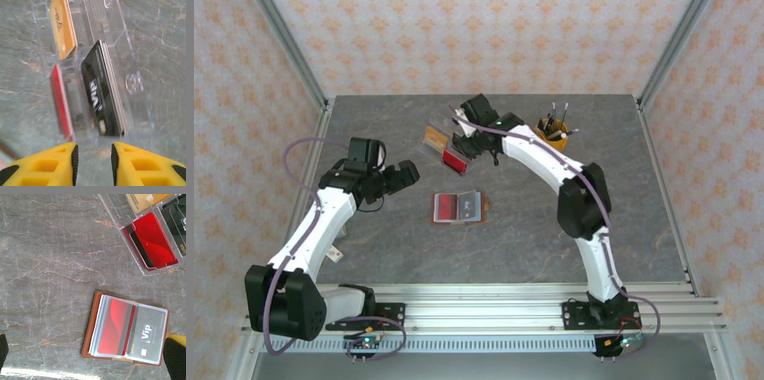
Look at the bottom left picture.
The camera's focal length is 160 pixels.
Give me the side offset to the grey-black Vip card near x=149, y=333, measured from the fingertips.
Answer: 111 millimetres to the right
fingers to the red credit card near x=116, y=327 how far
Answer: Roughly 176 millimetres
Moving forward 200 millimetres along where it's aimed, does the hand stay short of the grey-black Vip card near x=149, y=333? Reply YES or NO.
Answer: NO
